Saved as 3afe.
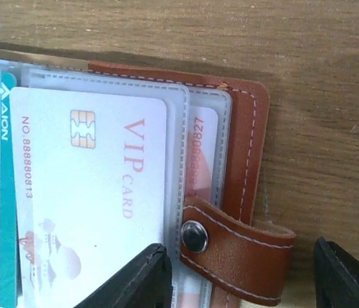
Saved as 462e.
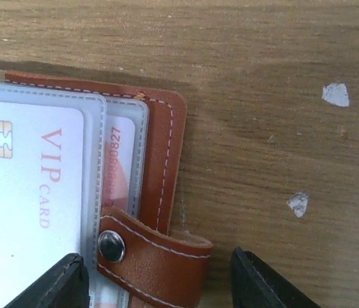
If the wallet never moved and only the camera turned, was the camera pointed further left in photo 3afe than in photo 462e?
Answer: yes
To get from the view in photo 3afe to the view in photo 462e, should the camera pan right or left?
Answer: right
